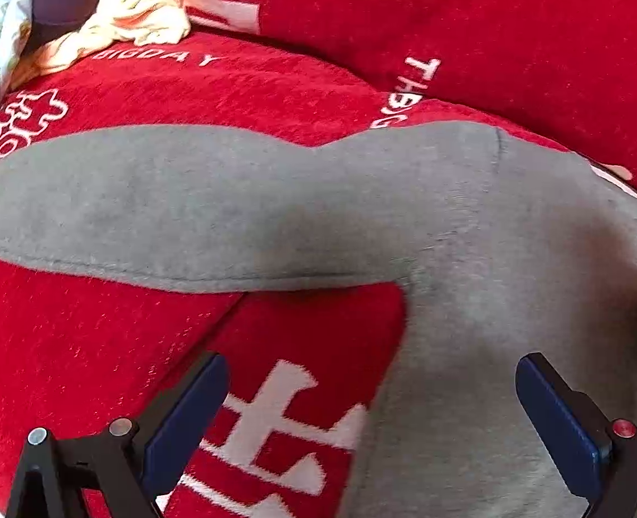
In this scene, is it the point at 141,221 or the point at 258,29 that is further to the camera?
the point at 258,29

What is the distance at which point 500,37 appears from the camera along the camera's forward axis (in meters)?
0.228

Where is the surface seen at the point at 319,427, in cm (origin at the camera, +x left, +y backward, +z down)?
(0.1, -13.6, 7.2)

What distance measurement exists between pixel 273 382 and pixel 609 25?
1.206 feet

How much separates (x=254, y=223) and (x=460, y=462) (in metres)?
0.156

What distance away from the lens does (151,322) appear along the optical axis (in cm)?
16.1

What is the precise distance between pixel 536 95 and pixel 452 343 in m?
0.263

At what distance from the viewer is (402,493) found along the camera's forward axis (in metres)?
0.111

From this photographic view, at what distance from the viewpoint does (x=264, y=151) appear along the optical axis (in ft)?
0.712

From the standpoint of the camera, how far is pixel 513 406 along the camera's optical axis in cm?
12.4

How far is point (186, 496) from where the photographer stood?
0.399 feet

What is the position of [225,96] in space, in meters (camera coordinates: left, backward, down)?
(0.084, -0.264, -0.136)

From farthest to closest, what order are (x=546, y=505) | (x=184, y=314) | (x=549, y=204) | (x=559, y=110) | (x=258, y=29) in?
(x=258, y=29), (x=559, y=110), (x=549, y=204), (x=184, y=314), (x=546, y=505)

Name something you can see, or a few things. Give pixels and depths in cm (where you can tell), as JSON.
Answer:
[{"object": "small grey sweater", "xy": [479, 265], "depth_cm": 16.7}, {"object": "red sofa seat", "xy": [61, 348]}, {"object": "yellow garment", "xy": [134, 14], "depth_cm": 29.1}]

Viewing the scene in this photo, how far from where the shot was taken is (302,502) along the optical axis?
0.117 metres

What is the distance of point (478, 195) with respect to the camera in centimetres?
20.2

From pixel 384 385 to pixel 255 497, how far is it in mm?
76

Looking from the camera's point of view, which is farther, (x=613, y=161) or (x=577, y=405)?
(x=613, y=161)
